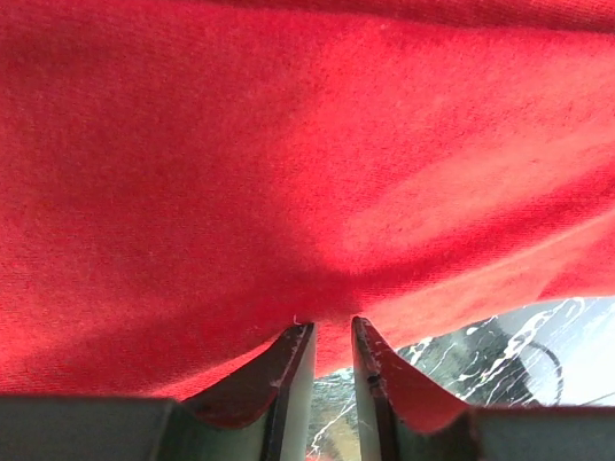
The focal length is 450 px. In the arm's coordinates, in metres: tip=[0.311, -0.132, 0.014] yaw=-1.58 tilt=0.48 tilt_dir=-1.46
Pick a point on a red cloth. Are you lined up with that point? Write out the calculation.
Red cloth: at (208, 165)
Where the gripper would land: (329, 324)
Offset right in the picture ≈ -0.028 m
Offset up in the picture ≈ 0.069 m
Picture right, in the arm's axes = (cos(yaw), sin(yaw)) = (cos(-1.58), sin(-1.58)) = (-0.009, -1.000)
Picture up, in the arm's axes = (-sin(yaw), cos(yaw)) = (1.000, -0.009)
Move = offset right × picture right + offset up × picture up = -0.028 × (-0.009, -1.000) + 0.069 × (1.000, -0.009) = (0.069, 0.027) m
New position = tip + move = (0.311, -0.132) + (0.069, 0.027) = (0.380, -0.105) m
Distance to move = √(0.069² + 0.027²) = 0.074 m
Lined up (within 0.02 m)? 0.074 ≥ 0.02, so no
